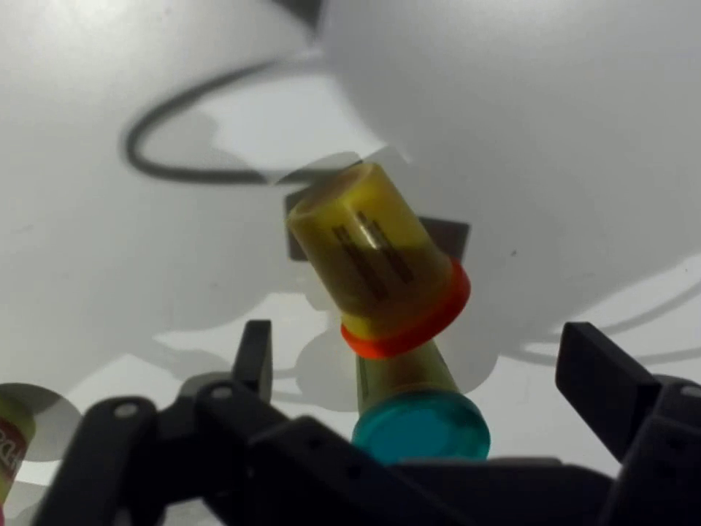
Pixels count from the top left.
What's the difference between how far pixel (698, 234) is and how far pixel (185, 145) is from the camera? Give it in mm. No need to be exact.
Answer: 41
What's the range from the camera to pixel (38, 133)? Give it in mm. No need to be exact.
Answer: 182
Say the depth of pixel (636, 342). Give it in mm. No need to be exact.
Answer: 260
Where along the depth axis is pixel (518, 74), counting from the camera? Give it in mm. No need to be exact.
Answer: 189
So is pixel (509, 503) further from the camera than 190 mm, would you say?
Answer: no
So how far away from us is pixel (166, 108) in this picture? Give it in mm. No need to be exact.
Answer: 183
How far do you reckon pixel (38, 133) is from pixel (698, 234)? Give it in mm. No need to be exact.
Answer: 259
